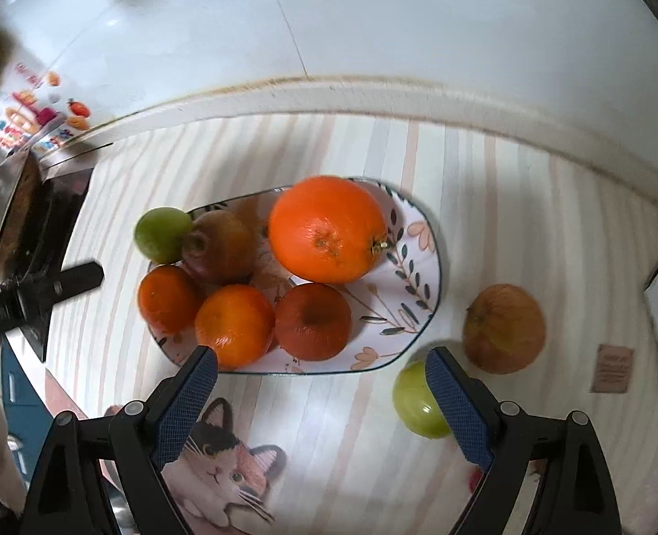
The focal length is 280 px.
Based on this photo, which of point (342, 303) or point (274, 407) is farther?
point (274, 407)

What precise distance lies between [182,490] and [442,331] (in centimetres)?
32.2

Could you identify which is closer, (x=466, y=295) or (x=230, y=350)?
(x=230, y=350)

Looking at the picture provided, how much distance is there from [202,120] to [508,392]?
48.6cm

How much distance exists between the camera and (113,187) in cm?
35.0

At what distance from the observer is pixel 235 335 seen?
0.610 ft

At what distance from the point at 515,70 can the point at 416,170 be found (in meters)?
0.15

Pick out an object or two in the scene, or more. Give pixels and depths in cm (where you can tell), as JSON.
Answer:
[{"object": "floral plate", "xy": [414, 254], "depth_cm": 21.6}, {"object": "brown tag", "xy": [612, 368]}, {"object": "brown fruit", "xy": [220, 245], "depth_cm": 20.2}, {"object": "green fruit", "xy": [163, 234], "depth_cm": 21.5}, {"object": "brownish fruit", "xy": [505, 327], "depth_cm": 15.1}, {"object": "white wall", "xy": [368, 31]}]

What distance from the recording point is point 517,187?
0.23 meters

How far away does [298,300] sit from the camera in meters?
0.18

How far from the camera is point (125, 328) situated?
275 millimetres

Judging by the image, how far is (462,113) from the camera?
9.45 inches

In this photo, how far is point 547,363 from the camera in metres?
0.18

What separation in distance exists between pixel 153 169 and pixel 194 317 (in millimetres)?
255

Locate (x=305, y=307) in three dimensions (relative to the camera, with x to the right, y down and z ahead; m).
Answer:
(-0.015, 0.026, 0.180)

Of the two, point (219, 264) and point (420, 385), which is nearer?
point (420, 385)

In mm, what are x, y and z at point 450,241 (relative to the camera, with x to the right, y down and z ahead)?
(106, -23, 230)

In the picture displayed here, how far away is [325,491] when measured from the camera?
0.627 ft
